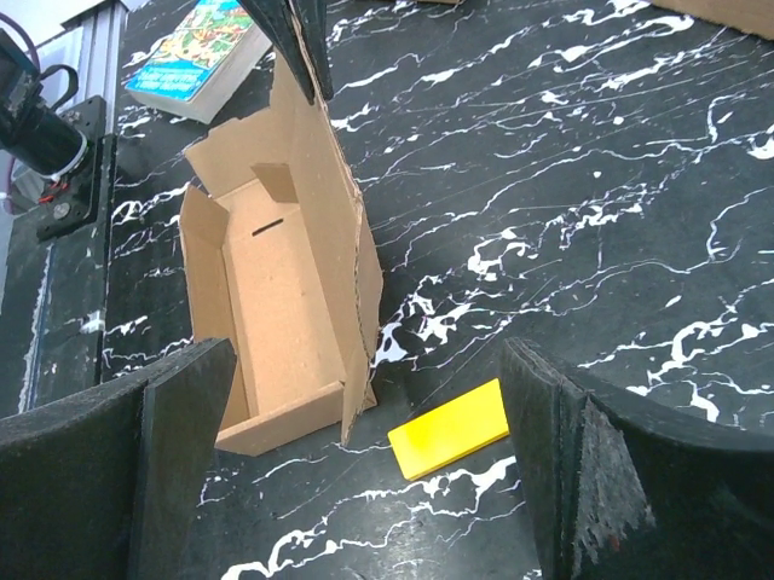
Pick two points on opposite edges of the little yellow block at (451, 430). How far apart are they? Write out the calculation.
Real span ≈ 3.0 cm
Opposite edges: (440, 407), (464, 456)
Span in pixels = √((464 - 440)² + (456 - 407)²) = 55 px
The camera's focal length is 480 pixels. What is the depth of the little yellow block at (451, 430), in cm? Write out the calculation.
Depth = focal length × real span / span in pixels = 480 × 3.0 / 55 = 26.2 cm
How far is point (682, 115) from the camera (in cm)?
32.5
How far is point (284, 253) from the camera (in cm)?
37.8
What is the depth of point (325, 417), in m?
0.292
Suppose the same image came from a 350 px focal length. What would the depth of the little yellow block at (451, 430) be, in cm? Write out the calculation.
Depth = focal length × real span / span in pixels = 350 × 3.0 / 55 = 19.1 cm
